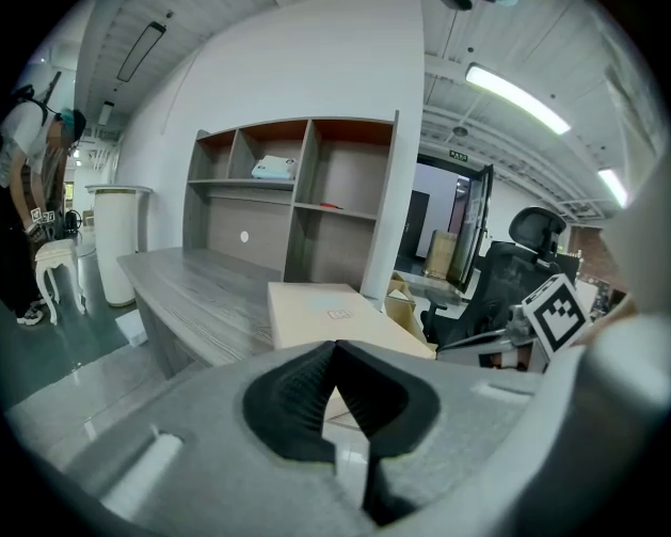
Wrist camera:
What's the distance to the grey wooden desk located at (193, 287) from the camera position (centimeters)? Somewhere near 38.2 cm.
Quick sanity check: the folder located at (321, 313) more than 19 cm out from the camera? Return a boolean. true
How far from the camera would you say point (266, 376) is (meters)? 0.063 m from the camera.
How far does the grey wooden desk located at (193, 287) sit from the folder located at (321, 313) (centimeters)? I'd say 39.1 cm.
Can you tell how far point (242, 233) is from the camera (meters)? I'd estimate 0.667 m.
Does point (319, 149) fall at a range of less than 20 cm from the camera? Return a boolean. false
